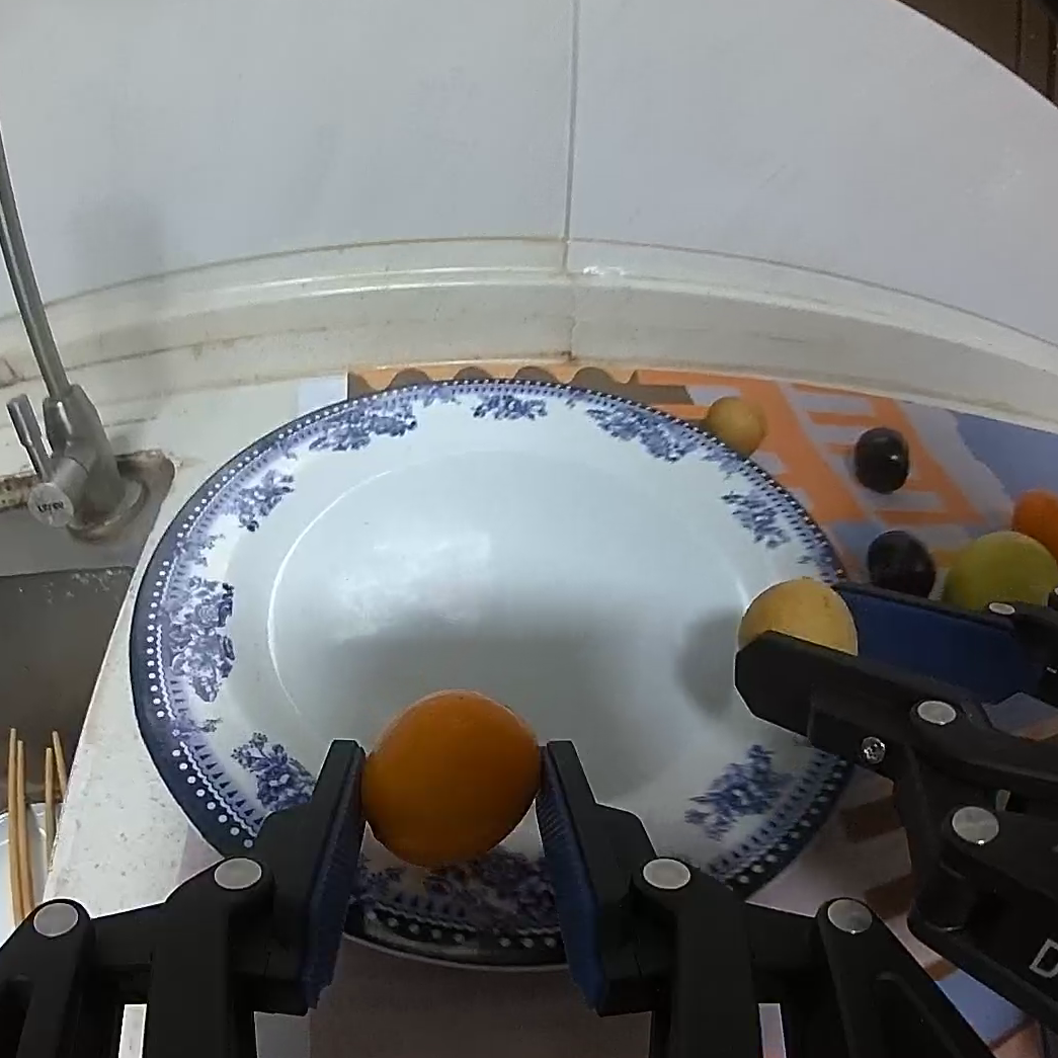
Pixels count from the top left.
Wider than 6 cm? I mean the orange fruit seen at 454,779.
no
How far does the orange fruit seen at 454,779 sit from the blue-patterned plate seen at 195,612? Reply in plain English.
It comes to 10.1 cm.
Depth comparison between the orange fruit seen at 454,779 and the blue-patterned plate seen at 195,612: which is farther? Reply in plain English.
I think the blue-patterned plate.
